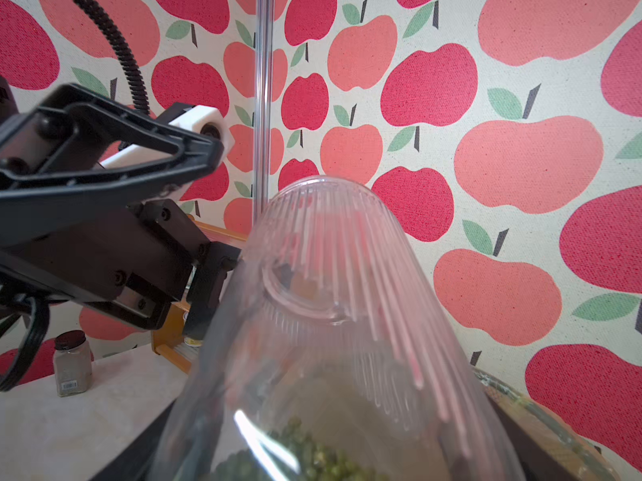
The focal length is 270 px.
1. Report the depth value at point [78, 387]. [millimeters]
I'd estimate 543 mm.
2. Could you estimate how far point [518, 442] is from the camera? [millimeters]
Point [518, 442] sits about 65 mm away.
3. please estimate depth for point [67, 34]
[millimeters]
Around 527 mm.
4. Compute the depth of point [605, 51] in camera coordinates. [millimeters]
It's 336 mm away.
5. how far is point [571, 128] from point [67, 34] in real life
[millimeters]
My estimate is 894 mm.
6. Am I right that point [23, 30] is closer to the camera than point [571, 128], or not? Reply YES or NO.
NO.
